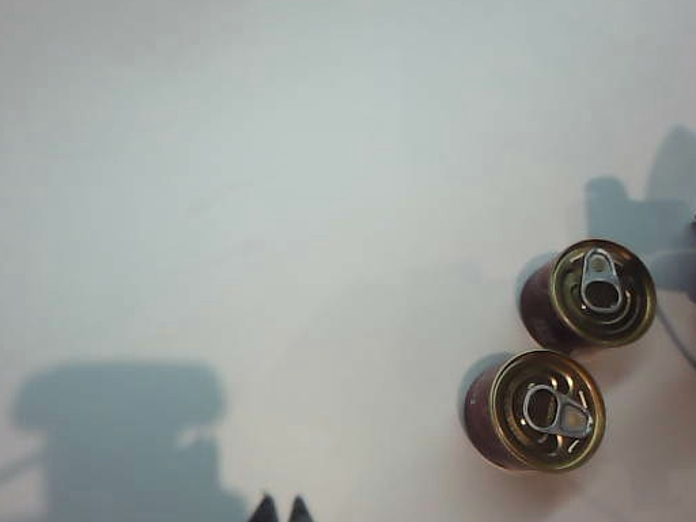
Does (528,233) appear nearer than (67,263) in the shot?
No

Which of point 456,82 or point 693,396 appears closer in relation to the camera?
point 693,396

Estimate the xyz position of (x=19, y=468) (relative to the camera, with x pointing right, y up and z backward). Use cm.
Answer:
(-14.2, -9.0, -26.6)

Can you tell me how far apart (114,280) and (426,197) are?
0.17m

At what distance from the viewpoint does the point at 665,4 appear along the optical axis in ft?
1.35

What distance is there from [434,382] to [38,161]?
8.93 inches

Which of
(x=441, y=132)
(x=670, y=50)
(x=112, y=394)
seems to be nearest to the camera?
(x=112, y=394)

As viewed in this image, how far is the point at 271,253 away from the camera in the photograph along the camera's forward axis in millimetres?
315

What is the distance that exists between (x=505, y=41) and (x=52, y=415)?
0.32 metres

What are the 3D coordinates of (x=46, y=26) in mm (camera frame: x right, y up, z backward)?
(-161, 126, -334)

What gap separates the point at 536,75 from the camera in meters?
0.38

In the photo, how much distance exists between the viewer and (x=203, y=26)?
35.0cm

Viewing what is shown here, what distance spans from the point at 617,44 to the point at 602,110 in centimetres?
5.2

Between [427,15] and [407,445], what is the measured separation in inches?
9.89

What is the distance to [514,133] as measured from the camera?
36.2 centimetres

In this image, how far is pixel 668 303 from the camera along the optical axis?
0.34 meters

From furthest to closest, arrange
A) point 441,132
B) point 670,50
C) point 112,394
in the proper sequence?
point 670,50, point 441,132, point 112,394

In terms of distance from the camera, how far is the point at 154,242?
0.31 metres

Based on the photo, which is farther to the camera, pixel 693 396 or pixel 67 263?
pixel 693 396

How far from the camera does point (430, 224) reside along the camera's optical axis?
0.34m

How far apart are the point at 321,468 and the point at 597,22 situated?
1.053 ft

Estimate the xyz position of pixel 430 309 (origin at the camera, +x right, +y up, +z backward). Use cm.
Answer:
(4.3, -2.5, -32.0)

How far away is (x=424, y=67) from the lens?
36.6 cm
